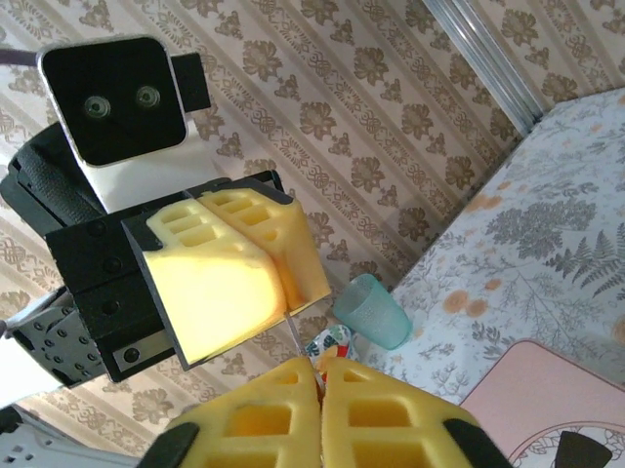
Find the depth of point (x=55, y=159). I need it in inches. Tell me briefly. That's 7.7 inches.
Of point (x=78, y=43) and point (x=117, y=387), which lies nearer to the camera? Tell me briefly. The closer one is point (x=78, y=43).
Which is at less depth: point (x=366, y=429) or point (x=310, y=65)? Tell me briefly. Point (x=366, y=429), it seems.
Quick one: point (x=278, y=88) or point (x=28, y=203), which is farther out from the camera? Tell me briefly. It's point (x=278, y=88).
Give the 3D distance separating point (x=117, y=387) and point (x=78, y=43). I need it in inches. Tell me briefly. My estimate is 25.9 inches.
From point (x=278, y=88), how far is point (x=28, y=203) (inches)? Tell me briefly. It comes to 20.0 inches.
